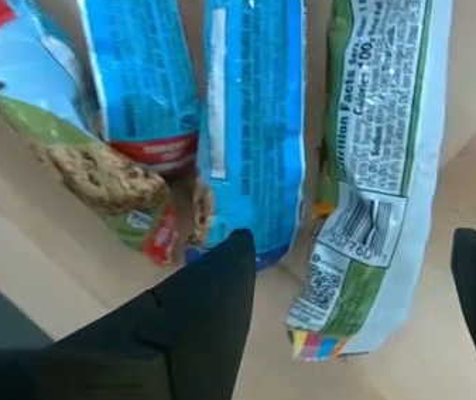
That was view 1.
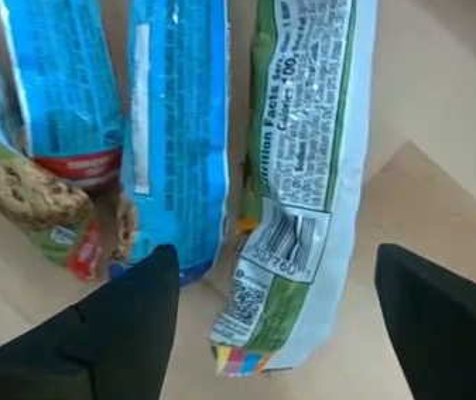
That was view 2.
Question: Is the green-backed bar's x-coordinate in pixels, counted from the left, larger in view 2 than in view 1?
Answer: No

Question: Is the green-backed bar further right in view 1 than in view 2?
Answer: Yes

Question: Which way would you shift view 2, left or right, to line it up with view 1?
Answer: Right

